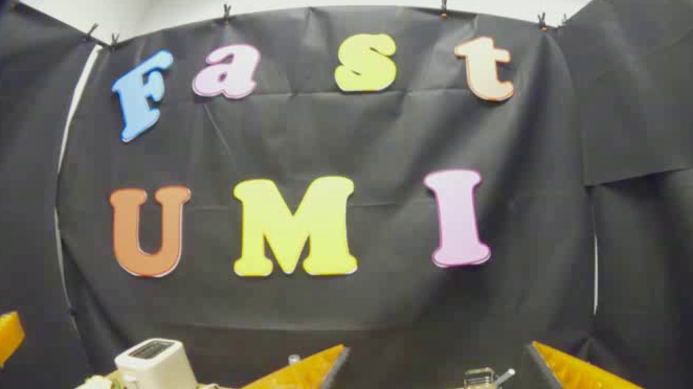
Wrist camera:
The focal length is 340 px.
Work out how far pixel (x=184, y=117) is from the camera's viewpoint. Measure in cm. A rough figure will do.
102 centimetres
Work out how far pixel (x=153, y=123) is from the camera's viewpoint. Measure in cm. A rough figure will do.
100 centimetres
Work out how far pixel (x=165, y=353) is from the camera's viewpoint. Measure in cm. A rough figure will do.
67 centimetres
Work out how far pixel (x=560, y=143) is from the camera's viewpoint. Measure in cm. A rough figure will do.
95 centimetres
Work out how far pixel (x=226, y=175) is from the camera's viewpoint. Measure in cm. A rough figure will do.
100 centimetres
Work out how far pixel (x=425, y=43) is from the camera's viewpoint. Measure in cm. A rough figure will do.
108 centimetres
